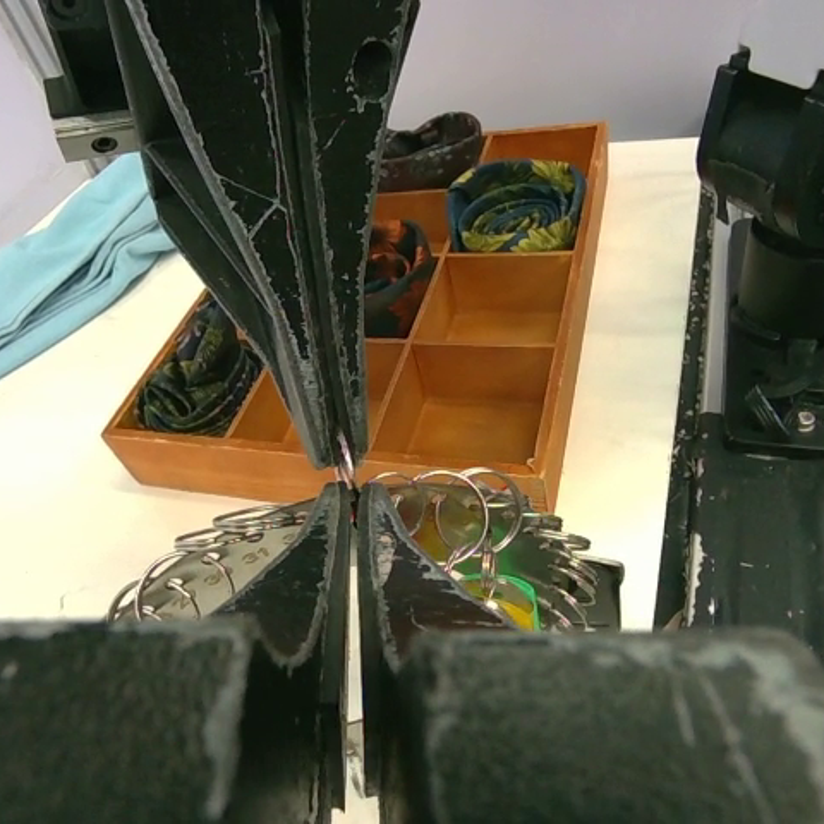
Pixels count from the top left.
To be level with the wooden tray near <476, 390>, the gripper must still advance 0.178 metres.
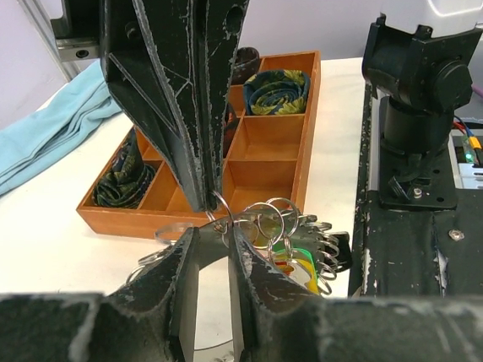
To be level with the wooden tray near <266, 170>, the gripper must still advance 0.179 metres.
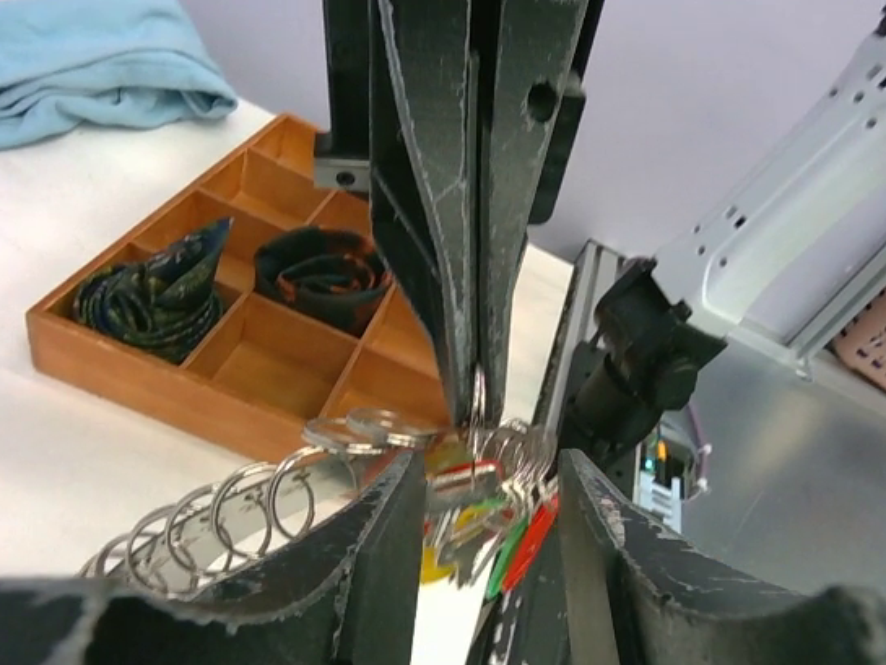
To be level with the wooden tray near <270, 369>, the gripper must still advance 0.213 metres.
